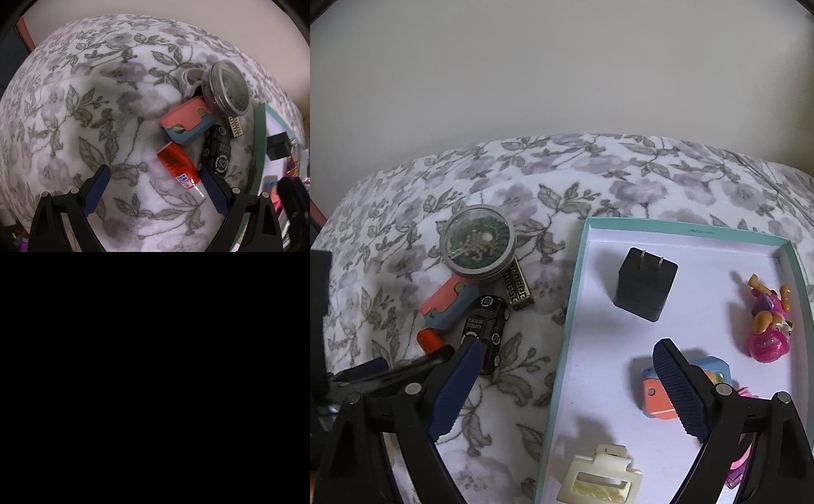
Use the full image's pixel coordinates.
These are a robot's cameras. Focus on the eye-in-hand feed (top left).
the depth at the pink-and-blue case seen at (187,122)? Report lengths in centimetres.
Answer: 12.8 cm
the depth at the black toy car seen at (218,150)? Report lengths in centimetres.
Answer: 11.5 cm
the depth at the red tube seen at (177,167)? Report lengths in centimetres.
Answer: 11.3 cm
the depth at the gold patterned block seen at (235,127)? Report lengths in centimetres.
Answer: 13.8 cm
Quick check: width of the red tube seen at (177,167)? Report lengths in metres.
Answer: 0.025 m
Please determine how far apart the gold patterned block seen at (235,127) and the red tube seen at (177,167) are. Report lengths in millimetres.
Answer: 103 mm
